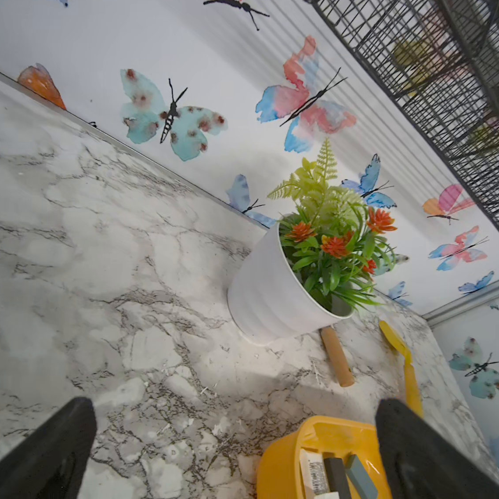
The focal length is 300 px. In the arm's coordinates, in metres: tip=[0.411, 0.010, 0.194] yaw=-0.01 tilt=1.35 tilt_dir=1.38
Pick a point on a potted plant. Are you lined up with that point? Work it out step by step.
Potted plant: pixel (301, 283)
Spot straight below the gripper: (59, 494)
Offset right in the picture ≈ 0.145 m
Offset up in the picture ≈ 0.165 m
Picture right, in the arm's axes = (cos(yaw), sin(yaw)) = (cos(-0.01), sin(-0.01)) = (1.000, -0.010)
Picture up, in the arm's axes = (-sin(yaw), cos(yaw)) = (0.010, 1.000)
Move = offset right · picture right + offset up · picture up = 0.145 · (1.000, -0.010) + 0.165 · (0.010, 1.000) = (0.147, 0.164) m
New position = tip + move = (0.411, 0.010) + (0.147, 0.164) = (0.558, 0.174) m
Length of the move = √(0.147² + 0.164²) = 0.220 m
Lined up (within 0.02 m)? 0.220 ≥ 0.02, so no
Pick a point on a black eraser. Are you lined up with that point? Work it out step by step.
Black eraser: pixel (336, 471)
Spot straight below the gripper: (59, 494)
Offset right in the picture ≈ 0.273 m
Offset up in the picture ≈ 0.040 m
Picture right, in the arm's axes = (cos(yaw), sin(yaw)) = (cos(-0.01), sin(-0.01)) = (1.000, -0.010)
Picture up, in the arm's axes = (-sin(yaw), cos(yaw)) = (0.010, 1.000)
Move = offset right · picture right + offset up · picture up = 0.273 · (1.000, -0.010) + 0.040 · (0.010, 1.000) = (0.273, 0.037) m
New position = tip + move = (0.411, 0.010) + (0.273, 0.037) = (0.684, 0.047) m
Length of the move = √(0.273² + 0.037²) = 0.275 m
Lined up (within 0.02 m)? 0.275 ≥ 0.02, so no
